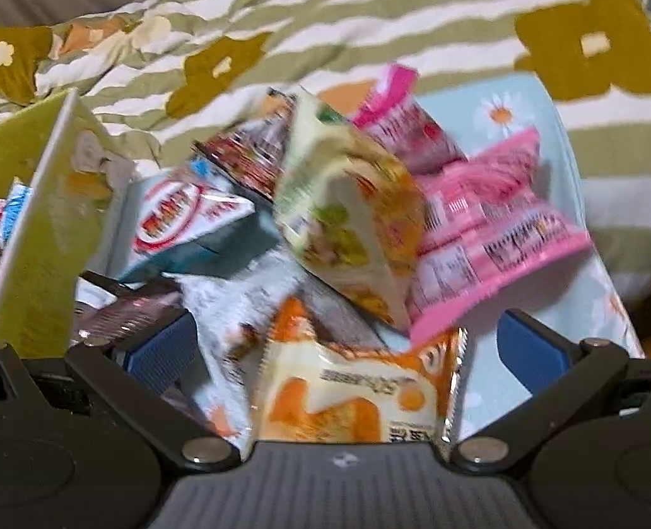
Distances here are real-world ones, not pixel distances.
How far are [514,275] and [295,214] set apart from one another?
0.128 m

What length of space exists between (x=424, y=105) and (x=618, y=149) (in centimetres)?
30.7

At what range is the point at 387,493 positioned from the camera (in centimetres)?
5.2

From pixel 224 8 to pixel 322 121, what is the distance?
3.137 ft

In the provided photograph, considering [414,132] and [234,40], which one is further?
[234,40]

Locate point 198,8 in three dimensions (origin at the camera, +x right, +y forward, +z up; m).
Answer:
(-0.334, 1.042, 0.643)

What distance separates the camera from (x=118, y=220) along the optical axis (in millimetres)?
450

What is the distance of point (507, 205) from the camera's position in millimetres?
254

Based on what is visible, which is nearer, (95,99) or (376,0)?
(376,0)

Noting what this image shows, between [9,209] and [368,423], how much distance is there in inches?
15.49

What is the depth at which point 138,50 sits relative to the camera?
101.8 centimetres

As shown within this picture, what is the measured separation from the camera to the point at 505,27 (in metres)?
0.657

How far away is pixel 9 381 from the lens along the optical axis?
70mm

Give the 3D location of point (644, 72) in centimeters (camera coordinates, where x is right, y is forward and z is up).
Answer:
(45.1, 51.0, 25.8)

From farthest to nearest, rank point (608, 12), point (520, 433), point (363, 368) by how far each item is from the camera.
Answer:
point (608, 12) → point (363, 368) → point (520, 433)

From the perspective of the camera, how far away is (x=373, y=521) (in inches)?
1.90

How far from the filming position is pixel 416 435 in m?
0.225

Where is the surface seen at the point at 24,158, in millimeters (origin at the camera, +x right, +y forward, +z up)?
(-355, 461, 113)

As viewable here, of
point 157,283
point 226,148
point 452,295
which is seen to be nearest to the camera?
point 452,295

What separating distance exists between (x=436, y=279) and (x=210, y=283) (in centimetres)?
13.5

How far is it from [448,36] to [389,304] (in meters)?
0.608

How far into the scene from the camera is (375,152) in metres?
0.265

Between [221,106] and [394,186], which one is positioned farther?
[221,106]
